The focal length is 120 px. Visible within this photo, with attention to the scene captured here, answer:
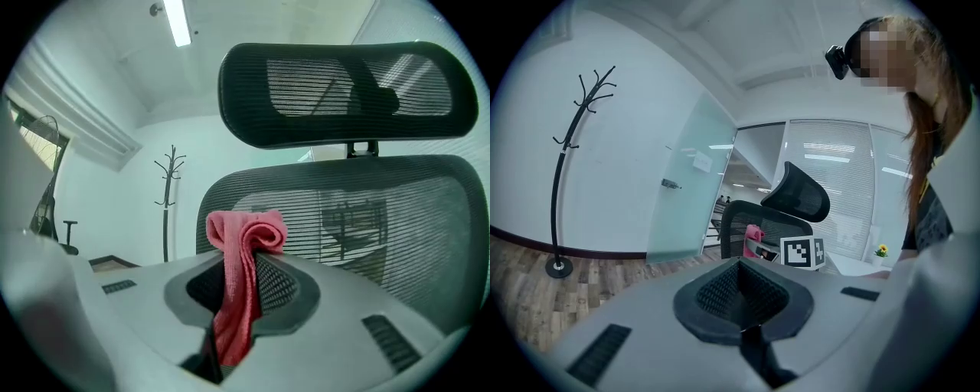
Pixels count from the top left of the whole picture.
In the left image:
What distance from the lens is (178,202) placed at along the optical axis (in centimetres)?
131.7

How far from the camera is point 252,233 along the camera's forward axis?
9.4 centimetres

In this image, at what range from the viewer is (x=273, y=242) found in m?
0.094

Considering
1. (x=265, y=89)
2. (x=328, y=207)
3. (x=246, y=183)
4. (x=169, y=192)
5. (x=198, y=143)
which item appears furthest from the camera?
(x=198, y=143)

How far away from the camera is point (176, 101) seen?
1.816 m

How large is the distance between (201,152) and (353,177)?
1.633 metres

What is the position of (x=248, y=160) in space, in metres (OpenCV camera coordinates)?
(0.025, -0.422, 1.449)

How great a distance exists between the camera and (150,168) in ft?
4.603

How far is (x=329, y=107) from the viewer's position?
0.089m

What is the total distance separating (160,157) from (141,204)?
28.80 inches

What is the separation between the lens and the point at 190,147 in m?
1.487

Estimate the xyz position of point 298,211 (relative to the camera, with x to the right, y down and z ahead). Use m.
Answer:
(0.067, 0.023, 0.142)

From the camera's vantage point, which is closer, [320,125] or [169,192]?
[320,125]

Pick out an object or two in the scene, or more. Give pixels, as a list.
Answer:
- headrest [345, 89]
- pink cloth [241, 268]

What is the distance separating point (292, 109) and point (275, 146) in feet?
0.136

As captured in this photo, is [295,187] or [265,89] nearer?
[265,89]

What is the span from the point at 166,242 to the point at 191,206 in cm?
50.6

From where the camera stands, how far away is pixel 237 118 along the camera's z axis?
0.096 meters
